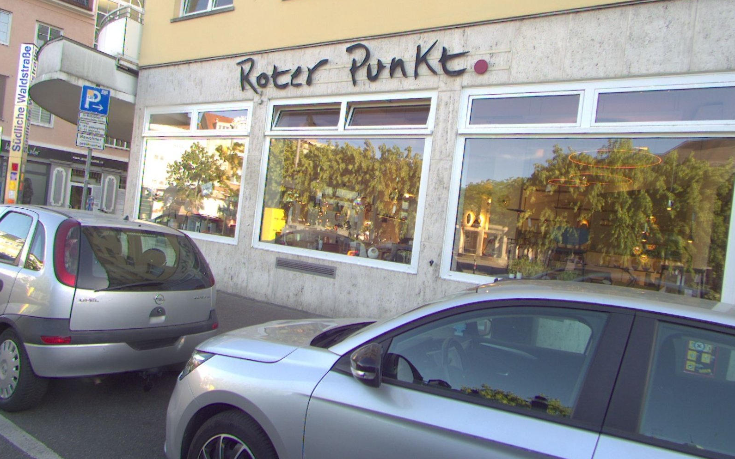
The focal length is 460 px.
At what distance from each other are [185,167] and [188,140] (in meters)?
1.91

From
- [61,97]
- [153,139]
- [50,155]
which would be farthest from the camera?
[50,155]

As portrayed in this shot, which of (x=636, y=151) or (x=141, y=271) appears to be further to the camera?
(x=636, y=151)

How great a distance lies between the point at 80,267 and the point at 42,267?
36 centimetres

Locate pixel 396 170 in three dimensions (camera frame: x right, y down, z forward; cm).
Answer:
(80, -156, 1265)

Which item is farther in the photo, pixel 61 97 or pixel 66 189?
pixel 66 189

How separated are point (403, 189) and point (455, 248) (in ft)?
22.7

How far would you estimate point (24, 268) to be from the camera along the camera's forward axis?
3.29 m

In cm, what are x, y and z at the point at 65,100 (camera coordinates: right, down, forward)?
(-718, -295, 1080)

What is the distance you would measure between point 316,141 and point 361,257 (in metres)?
2.14

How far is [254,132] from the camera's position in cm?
836

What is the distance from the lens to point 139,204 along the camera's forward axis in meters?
9.99

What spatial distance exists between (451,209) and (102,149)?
579 cm

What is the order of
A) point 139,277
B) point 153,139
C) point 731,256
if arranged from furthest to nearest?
point 153,139
point 731,256
point 139,277

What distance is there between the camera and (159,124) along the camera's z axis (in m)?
10.3

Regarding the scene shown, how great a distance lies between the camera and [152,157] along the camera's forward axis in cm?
1022

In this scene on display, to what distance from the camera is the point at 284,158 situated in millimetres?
8686

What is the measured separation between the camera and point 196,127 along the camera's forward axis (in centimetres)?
924

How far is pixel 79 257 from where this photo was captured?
10.7 feet

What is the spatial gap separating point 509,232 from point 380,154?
528cm

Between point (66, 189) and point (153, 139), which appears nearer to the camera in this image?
point (153, 139)

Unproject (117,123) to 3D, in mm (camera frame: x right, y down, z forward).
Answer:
(-7065, -2886, 12852)

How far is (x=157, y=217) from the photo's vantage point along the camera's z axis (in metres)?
10.1
